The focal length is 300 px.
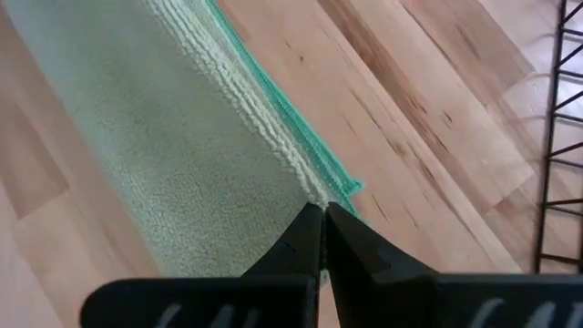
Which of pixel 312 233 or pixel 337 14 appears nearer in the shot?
pixel 312 233

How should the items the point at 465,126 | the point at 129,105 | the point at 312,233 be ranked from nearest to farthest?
the point at 312,233
the point at 129,105
the point at 465,126

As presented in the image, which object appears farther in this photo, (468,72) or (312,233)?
(468,72)

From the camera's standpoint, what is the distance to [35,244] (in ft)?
0.512

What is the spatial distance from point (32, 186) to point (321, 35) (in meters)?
0.185

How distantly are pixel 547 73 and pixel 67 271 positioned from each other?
0.304 metres

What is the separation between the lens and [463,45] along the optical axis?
0.185 m

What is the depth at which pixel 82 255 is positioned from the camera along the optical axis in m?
0.156

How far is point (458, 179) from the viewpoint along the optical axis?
0.564 feet

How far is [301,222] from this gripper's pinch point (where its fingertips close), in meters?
0.025

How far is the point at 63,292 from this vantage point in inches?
6.03

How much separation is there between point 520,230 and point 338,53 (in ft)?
0.488

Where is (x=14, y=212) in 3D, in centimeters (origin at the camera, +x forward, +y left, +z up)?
(15.8, 15.1, -2.6)

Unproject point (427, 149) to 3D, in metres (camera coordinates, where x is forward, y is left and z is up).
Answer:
(0.174, -0.079, 0.009)

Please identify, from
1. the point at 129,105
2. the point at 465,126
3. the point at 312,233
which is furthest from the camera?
the point at 465,126

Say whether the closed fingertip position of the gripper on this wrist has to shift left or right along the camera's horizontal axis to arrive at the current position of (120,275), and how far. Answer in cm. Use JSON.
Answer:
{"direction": "left", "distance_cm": 10.3}

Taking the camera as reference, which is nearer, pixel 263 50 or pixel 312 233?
pixel 312 233

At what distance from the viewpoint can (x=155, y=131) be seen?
0.494ft

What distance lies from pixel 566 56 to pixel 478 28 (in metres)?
0.058

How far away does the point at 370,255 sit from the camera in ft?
0.218

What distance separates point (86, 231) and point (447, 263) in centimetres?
19.9

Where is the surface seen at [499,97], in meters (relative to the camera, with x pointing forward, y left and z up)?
(0.181, -0.127, 0.041)

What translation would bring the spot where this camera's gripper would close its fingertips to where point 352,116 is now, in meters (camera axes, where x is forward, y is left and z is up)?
(0.065, -0.024, 0.047)

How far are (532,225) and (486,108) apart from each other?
7.3cm

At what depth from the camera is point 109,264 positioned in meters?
0.156

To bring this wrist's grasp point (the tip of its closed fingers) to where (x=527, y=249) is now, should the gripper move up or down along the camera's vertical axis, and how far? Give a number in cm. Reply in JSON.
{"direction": "down", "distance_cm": 3.0}

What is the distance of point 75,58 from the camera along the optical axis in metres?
0.156
